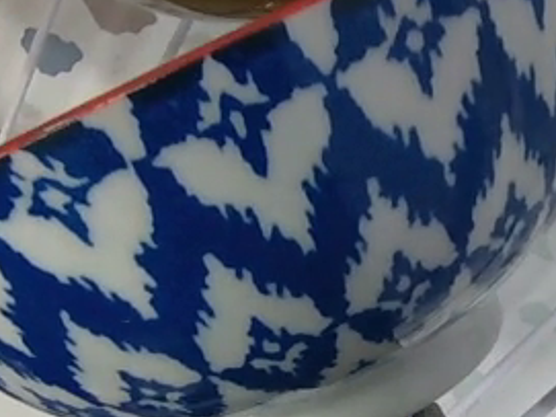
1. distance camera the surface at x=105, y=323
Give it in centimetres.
It's about 8.6 cm away.
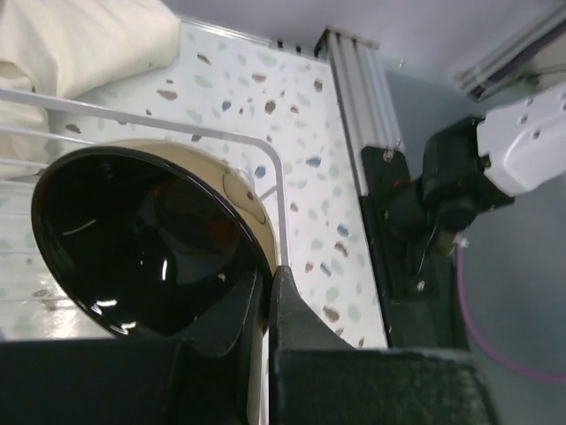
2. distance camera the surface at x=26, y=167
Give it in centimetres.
It's about 26.7 cm away.
